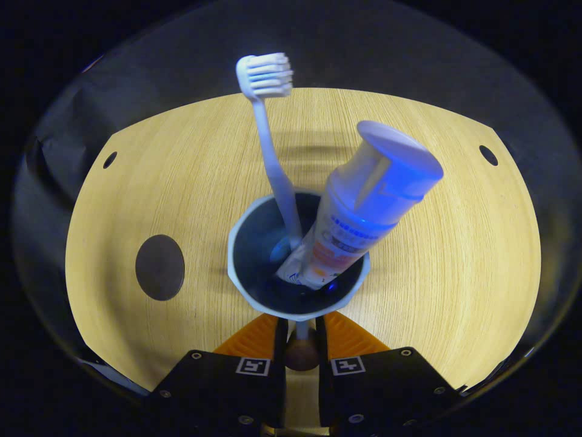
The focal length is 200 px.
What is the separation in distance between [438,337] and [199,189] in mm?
377

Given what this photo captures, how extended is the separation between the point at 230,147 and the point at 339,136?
0.522 ft

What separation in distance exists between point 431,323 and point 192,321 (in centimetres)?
28.0

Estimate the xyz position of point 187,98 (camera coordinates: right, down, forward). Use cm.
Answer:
(-23.6, -30.9, 31.1)

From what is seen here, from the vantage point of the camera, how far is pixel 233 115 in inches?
11.35

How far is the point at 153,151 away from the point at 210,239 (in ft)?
0.86

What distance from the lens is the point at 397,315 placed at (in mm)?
159

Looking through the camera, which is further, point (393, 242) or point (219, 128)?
point (219, 128)

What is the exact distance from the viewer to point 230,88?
296 mm

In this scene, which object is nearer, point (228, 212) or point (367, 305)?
point (367, 305)

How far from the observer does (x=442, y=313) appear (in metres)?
0.15

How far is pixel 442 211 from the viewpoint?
19.7 cm

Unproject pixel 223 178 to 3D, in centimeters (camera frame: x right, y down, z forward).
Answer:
(-9.0, -6.0, 24.3)

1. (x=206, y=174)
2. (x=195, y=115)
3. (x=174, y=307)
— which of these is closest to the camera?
(x=174, y=307)

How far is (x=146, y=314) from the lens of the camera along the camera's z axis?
0.607ft

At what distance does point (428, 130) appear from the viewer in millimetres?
244

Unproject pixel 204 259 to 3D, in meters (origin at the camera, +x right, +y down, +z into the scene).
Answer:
(-0.100, 0.053, 0.204)

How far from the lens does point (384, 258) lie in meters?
0.18

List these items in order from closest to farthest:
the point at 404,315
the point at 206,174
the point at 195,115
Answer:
the point at 404,315, the point at 206,174, the point at 195,115

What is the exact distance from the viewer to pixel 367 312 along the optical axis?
167mm

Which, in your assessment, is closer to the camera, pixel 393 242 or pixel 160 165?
pixel 393 242

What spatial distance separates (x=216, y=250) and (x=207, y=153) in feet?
0.55

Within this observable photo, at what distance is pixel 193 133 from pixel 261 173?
0.593 feet
